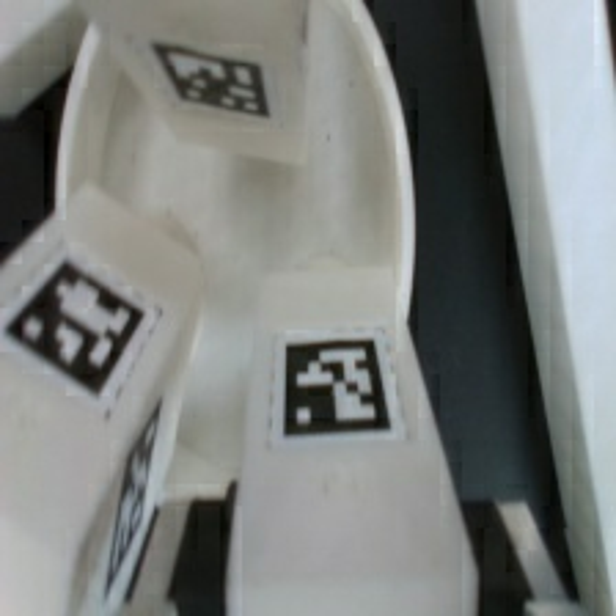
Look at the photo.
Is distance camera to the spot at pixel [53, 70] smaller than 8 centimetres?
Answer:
no
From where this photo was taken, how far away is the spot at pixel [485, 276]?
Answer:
It's roughly 14.9 centimetres from the lens.
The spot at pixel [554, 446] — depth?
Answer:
The depth is 15.3 centimetres.
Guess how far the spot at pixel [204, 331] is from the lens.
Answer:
It's about 14.7 centimetres away.
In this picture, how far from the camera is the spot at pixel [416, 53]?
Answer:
It's about 14.1 centimetres away.
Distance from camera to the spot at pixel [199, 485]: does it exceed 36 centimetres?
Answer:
no
